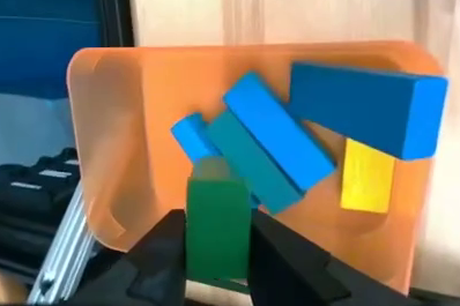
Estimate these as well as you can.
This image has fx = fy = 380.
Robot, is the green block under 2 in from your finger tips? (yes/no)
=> Yes.
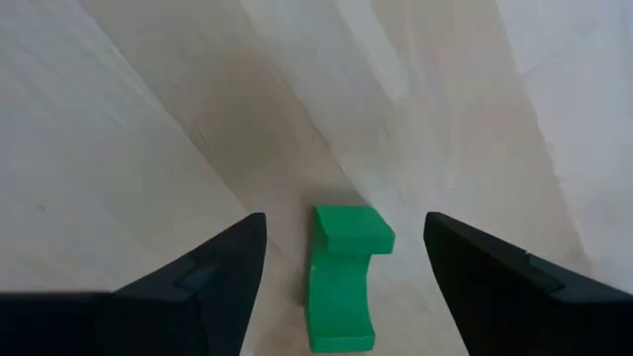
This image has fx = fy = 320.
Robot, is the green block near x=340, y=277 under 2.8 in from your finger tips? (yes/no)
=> Yes.
